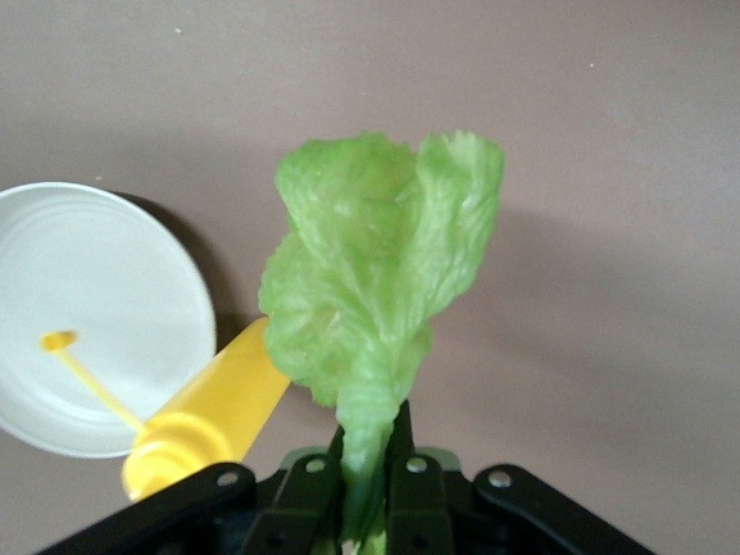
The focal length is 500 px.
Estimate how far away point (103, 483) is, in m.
0.390
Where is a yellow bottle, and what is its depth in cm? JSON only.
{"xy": [212, 421], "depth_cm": 22.5}
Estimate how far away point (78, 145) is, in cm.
33.6
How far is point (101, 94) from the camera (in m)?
0.329
